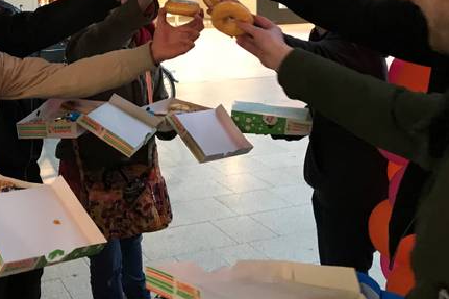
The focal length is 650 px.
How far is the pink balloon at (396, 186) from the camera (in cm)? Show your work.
Edge pixels: (404, 165), (391, 203)
True span ≈ 13.0 cm
Apparent span = √((404 - 391)² + (203 - 165)²) = 40 px
Distance from the camera = focal length · true span / apparent span = 650 · 13.0 / 40 = 211.2 cm
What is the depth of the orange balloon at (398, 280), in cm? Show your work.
Edge pixels: (398, 265), (398, 294)
True span ≈ 7.2 cm
Apparent span = 294 - 265 = 29 px
Distance from the camera = focal length · true span / apparent span = 650 · 7.2 / 29 = 161.4 cm
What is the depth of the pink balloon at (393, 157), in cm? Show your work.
Edge pixels: (379, 149), (407, 161)
True span ≈ 10.1 cm
Apparent span = √((407 - 379)² + (161 - 149)²) = 30 px
Distance from the camera = focal length · true span / apparent span = 650 · 10.1 / 30 = 218.8 cm
